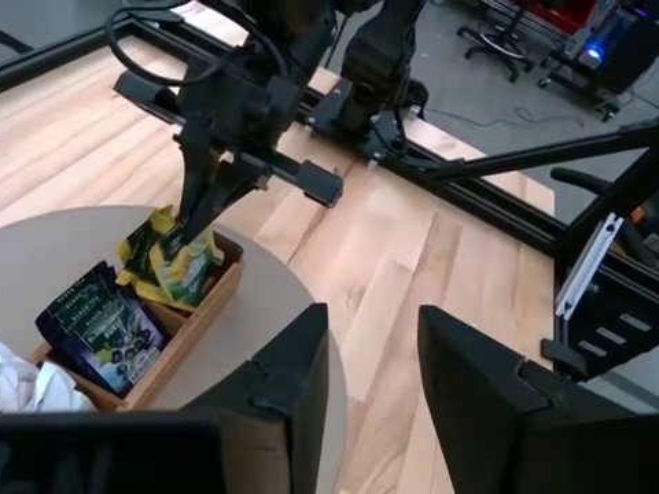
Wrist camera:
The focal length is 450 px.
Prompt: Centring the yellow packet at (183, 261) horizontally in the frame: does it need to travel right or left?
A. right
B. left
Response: A. right

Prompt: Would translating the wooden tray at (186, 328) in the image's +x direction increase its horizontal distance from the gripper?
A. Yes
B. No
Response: B. No

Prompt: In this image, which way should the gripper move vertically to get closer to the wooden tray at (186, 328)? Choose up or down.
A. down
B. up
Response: A. down

